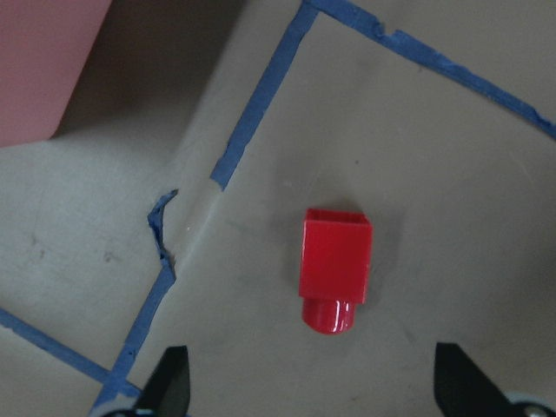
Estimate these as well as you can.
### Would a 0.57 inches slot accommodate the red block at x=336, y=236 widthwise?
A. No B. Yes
A.

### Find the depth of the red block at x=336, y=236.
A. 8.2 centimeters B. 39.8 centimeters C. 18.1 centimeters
C.

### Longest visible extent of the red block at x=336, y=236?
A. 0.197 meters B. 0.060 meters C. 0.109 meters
B.

